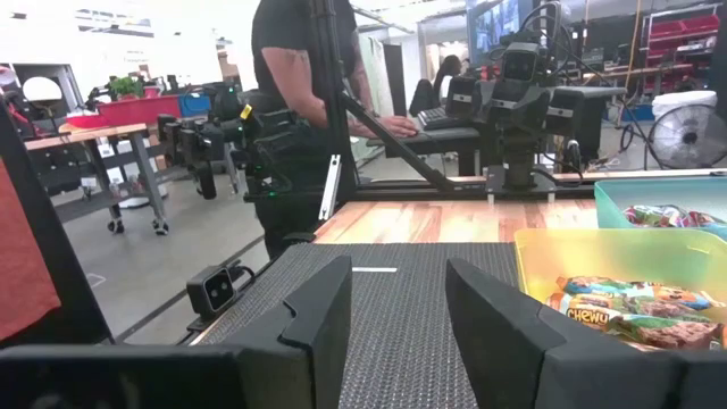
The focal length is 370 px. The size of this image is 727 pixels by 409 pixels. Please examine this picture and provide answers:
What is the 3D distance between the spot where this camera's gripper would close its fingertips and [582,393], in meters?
0.063

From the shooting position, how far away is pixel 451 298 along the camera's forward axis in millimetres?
99

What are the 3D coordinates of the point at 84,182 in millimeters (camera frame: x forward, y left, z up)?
(3215, 2471, 216)

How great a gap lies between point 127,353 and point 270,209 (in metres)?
0.930

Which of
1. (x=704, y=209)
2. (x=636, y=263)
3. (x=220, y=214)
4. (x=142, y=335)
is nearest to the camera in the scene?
(x=636, y=263)

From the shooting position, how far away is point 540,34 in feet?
1.874

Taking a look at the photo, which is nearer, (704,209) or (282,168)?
(704,209)

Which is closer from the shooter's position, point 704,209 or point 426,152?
point 704,209

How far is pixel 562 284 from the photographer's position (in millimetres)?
398

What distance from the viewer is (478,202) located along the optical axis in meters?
0.721

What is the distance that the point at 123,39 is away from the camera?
13.333 ft

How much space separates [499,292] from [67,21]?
16.750 feet

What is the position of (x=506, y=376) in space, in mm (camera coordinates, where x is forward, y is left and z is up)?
(70, -27, -33)

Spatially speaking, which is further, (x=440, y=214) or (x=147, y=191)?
(x=147, y=191)

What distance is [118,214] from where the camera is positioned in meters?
3.464

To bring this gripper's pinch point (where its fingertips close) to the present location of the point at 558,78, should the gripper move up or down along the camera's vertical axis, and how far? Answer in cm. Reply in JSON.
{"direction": "up", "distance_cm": 21.1}

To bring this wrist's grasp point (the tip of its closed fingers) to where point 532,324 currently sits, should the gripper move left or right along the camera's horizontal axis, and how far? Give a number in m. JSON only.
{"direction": "right", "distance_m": 0.019}

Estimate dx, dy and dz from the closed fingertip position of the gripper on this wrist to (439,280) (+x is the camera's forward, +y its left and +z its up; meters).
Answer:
(0.362, -0.085, -0.075)

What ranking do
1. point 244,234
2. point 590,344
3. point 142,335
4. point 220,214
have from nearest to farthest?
1. point 590,344
2. point 142,335
3. point 244,234
4. point 220,214

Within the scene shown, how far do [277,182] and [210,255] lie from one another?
81.20 inches

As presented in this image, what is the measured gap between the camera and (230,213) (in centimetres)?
364.3

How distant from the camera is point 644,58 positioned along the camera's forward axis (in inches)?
156.41

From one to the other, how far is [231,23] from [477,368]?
4577mm

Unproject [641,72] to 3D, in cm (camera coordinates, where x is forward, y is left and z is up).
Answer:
(397.5, -302.2, 147.1)

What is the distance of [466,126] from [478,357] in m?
1.221

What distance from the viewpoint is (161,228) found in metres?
3.271

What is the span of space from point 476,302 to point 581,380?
0.033 m
